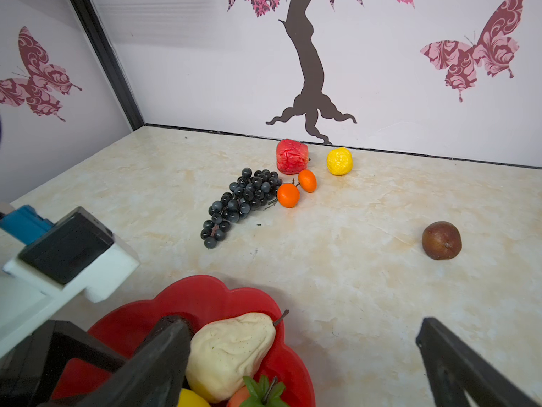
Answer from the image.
[request] What's the spacing between the jaw tips and the lemon seen at 340,160?
Options: 22 cm | 42 cm | 12 cm
[reply] 42 cm
[request] Forward gap along the approach axis between gripper tips and the bowl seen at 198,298?
Options: 24 cm | 14 cm
[reply] 14 cm
[request] Sideways move to line up with the bowl, please.
Options: right 13 cm | left 13 cm
[reply] left 13 cm
